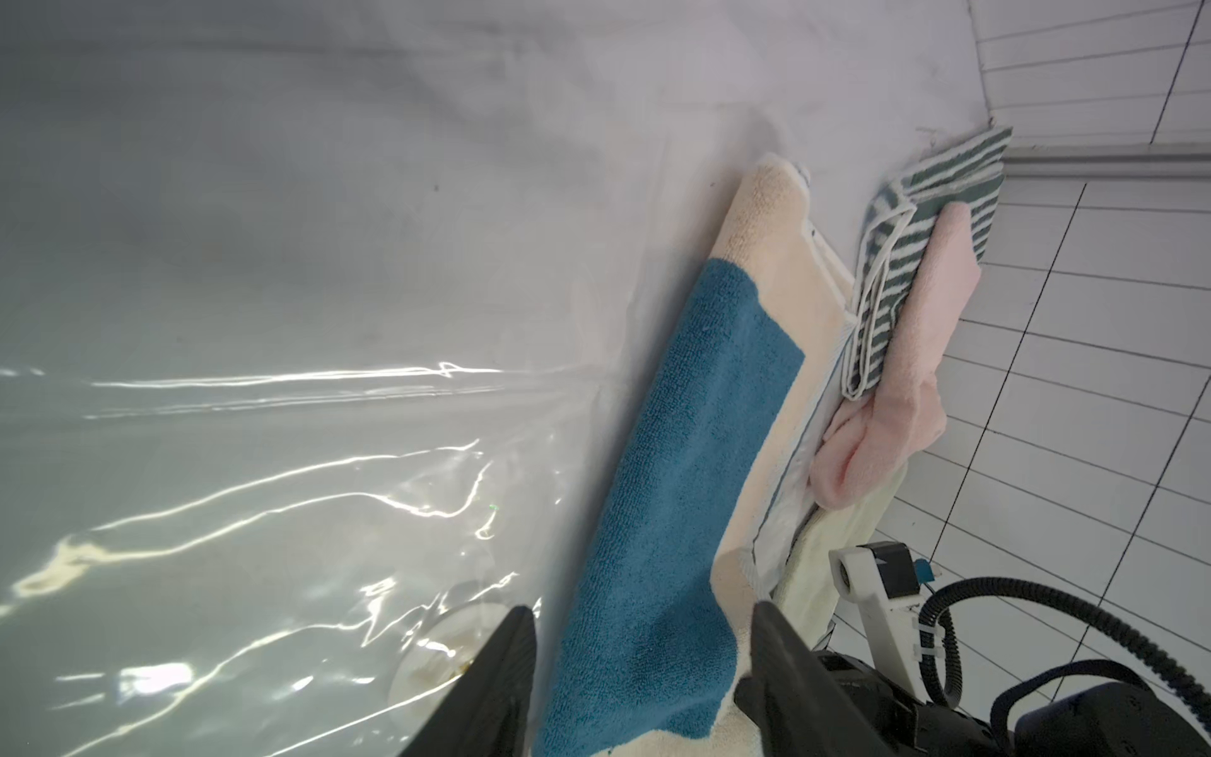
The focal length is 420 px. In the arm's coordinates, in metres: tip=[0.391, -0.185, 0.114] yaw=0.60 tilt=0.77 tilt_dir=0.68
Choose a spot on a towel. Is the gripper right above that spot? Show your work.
Towel: pixel (675, 491)
Going straight down, the gripper lands at: (445, 447)
Error right in the picture: about 0.099 m
Error up in the picture: about -0.055 m
Picture right, in the arm's axes = (cos(yaw), sin(yaw)) = (cos(0.60), sin(0.60)) = (0.825, 0.565)
Picture up, in the arm's axes = (-sin(yaw), cos(yaw)) = (-0.565, 0.825)
Move = error right * picture right + error up * picture up = 0.099 * (0.825, 0.565) + (-0.055) * (-0.565, 0.825) = (0.113, 0.011) m
New position = tip + move = (0.391, -0.185) + (0.113, 0.011) = (0.504, -0.174) m
Length of the move = sqrt(0.113^2 + 0.011^2) = 0.114 m
Lined up (within 0.02 m)? 0.114 >= 0.02, so no
